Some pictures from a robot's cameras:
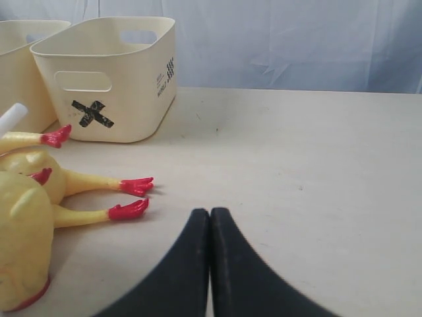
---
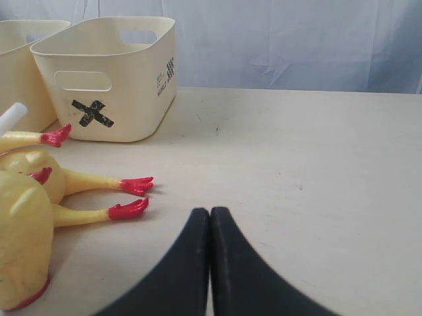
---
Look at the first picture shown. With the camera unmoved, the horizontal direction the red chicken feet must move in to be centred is right.
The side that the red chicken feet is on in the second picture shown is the left.
